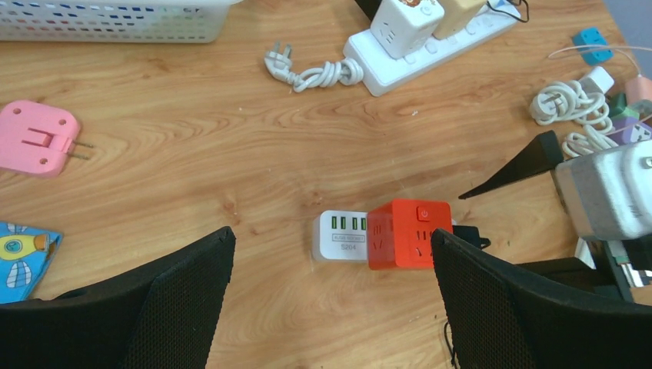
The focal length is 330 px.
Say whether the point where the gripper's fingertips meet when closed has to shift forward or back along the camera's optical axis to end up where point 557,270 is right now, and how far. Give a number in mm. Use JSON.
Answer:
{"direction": "forward", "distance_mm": 95}

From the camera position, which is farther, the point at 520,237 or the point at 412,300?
the point at 520,237

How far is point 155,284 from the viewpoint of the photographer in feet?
0.27

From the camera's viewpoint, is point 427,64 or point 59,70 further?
point 427,64

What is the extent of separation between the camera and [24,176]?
29.7cm

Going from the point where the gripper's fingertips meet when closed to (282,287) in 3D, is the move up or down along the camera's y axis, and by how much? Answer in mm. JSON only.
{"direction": "down", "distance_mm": 81}

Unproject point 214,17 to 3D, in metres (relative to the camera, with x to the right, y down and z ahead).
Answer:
(-0.115, -0.168, 0.325)

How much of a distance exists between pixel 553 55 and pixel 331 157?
457 mm

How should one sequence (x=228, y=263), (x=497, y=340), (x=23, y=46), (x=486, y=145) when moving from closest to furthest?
(x=497, y=340)
(x=228, y=263)
(x=23, y=46)
(x=486, y=145)

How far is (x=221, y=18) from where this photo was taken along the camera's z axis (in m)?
0.33

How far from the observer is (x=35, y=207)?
292 millimetres

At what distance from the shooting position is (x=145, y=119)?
1.119ft

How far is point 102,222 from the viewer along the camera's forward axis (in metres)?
0.30

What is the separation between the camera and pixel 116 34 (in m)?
0.33

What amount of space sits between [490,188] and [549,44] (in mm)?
446

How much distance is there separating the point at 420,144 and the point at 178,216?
0.29 metres

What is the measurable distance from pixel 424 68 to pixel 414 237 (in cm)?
25.5

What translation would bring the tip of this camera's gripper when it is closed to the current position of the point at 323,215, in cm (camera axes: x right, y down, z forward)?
(-0.8, 0.9, 18.4)

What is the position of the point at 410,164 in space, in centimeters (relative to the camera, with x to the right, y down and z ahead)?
(9.9, -3.0, 41.5)

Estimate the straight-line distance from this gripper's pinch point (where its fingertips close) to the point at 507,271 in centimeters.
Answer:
7.6

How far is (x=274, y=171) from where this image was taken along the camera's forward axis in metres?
0.36

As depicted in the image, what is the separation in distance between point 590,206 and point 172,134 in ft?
1.15

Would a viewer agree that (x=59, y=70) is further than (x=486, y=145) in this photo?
No

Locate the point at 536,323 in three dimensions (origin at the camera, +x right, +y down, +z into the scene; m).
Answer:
(0.043, 0.029, 0.070)

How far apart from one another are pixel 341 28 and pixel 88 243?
1.262ft

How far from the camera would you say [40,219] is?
0.29 m

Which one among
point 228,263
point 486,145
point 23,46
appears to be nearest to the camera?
point 228,263
